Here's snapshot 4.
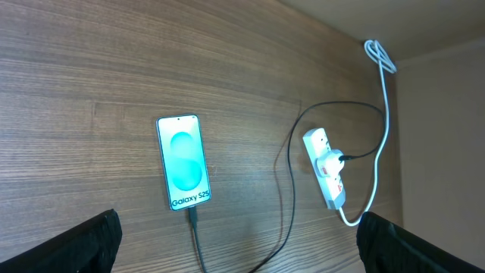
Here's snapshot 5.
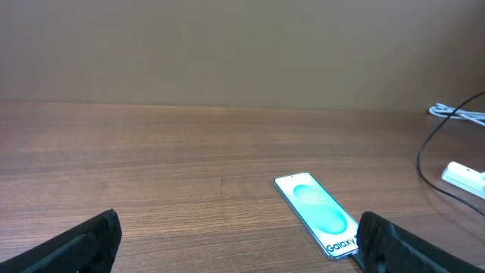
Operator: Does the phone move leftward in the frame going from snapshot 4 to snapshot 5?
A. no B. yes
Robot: A
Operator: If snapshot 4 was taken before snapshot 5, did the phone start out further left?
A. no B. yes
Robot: B
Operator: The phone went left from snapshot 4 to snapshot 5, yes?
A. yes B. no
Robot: B
